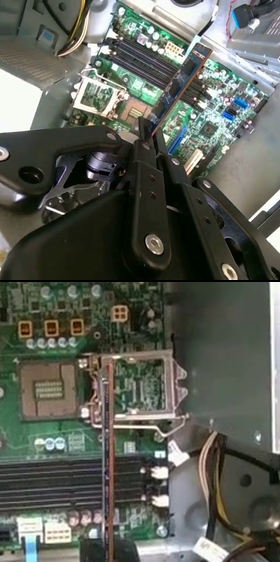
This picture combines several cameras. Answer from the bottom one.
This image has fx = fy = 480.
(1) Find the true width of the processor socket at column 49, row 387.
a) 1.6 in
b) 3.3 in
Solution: a
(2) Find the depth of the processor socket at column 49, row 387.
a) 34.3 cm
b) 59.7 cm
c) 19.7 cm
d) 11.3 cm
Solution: a
